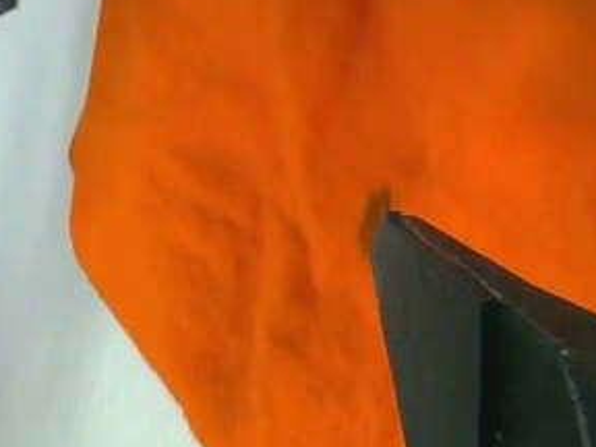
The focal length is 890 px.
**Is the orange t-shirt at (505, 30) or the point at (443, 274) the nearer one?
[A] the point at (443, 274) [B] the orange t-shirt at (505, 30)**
A

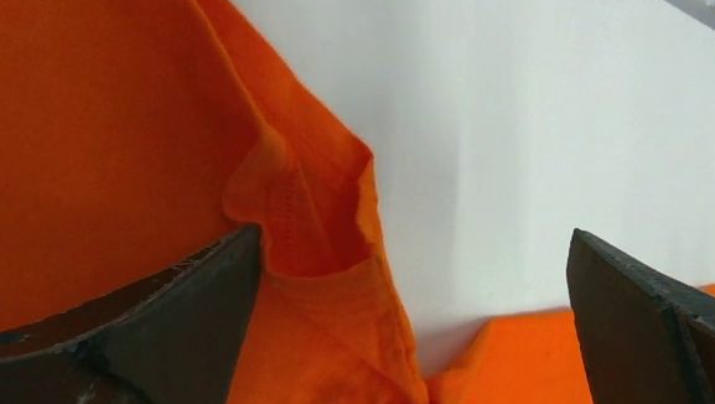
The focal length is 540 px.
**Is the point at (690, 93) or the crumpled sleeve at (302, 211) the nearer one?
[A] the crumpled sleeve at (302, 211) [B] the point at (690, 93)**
A

